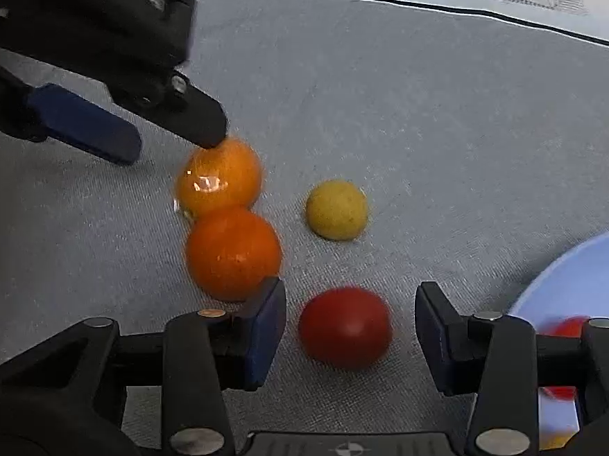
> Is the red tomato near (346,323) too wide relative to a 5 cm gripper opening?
No.
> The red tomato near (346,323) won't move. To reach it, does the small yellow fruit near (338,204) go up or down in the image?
down
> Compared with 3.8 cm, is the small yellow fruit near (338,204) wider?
No.
